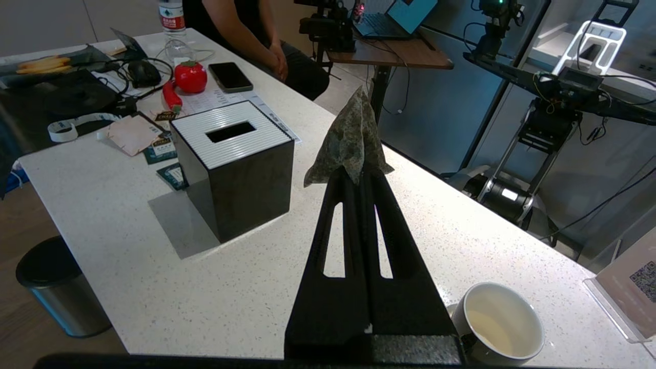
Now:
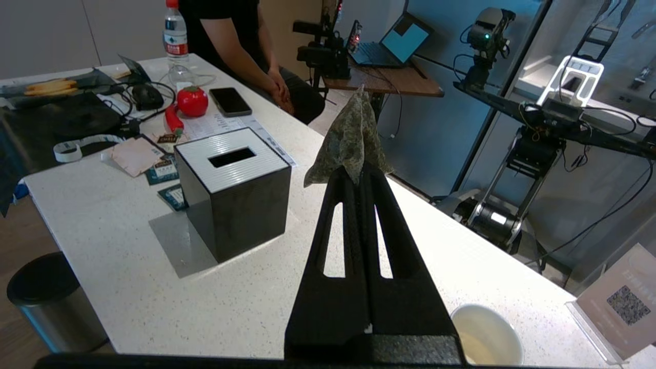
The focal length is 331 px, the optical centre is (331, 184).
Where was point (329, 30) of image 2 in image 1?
[332, 1]
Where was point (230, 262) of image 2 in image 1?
[233, 241]
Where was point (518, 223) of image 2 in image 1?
[530, 199]
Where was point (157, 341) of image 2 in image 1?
[159, 323]
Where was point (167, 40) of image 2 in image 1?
[162, 13]
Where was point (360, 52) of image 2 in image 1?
[365, 23]
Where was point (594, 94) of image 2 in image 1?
[614, 61]
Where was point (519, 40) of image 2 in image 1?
[534, 7]
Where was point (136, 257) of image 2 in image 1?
[135, 237]
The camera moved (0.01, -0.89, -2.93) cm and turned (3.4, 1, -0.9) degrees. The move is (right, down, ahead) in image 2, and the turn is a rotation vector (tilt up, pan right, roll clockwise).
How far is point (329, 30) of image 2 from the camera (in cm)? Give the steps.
In image 1: (332, 1)
Lens distortion: small
Without the rotation = (332, 1) rotated by (-3.4, -1, 0.9) degrees = (329, 26)
Parallax in y = 26 - 30 = -4 px, too small to triangulate
Depth ≈ 146.2 cm
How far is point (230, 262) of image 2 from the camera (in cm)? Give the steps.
In image 1: (233, 241)
Lens distortion: small
Without the rotation = (233, 241) rotated by (-3.4, -1, 0.9) degrees = (224, 260)
Parallax in x = 224 - 230 = -6 px, too small to triangulate
Depth ≈ 55.3 cm
